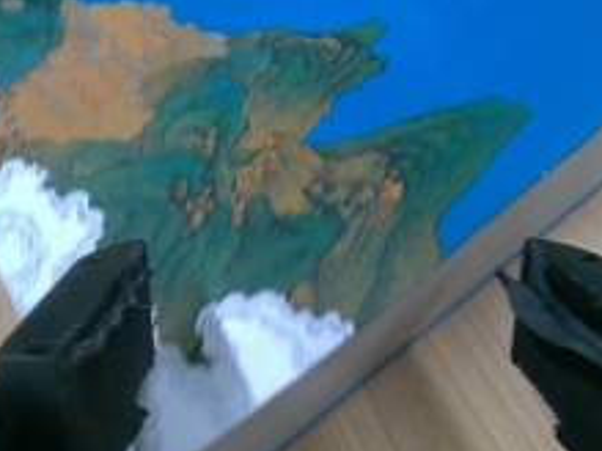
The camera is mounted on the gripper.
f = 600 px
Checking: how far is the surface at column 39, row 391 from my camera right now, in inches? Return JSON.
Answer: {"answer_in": 2.4}
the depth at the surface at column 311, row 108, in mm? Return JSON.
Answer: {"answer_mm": 126}
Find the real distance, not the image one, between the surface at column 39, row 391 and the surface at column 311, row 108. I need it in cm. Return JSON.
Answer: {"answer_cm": 8.2}
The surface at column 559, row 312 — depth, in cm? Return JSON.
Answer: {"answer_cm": 8.4}
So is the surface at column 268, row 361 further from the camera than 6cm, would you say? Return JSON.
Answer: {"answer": true}
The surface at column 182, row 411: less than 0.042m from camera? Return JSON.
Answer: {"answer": false}
